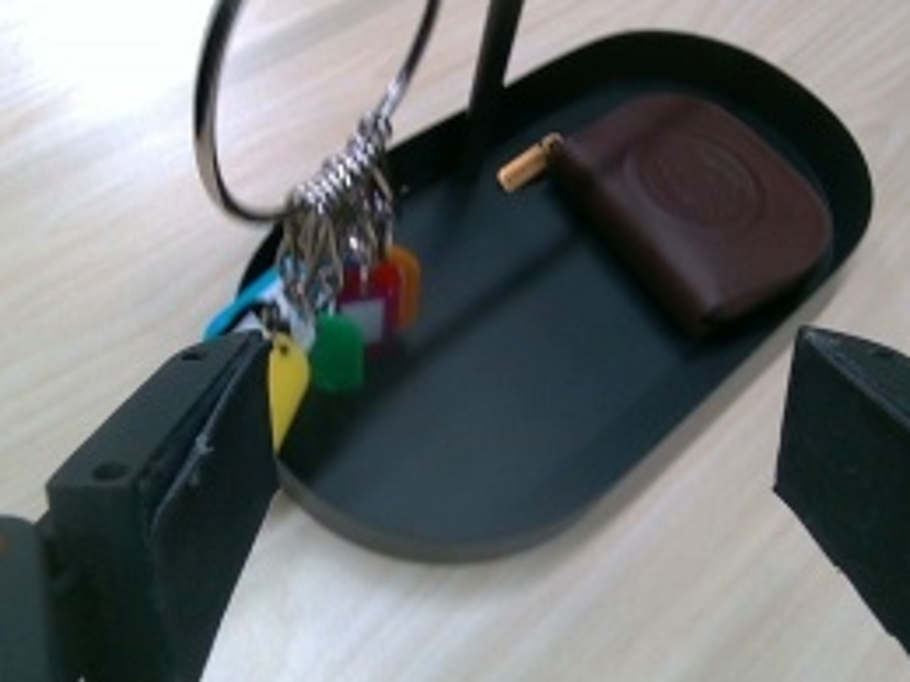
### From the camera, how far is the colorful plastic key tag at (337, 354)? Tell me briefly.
That's 24.6 centimeters.

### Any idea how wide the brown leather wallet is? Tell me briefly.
It's about 10.7 centimeters across.

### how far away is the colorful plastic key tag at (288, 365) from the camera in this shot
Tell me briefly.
Looks like 22.5 centimeters.

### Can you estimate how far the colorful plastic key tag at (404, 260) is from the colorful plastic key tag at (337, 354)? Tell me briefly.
About 3.8 centimeters apart.

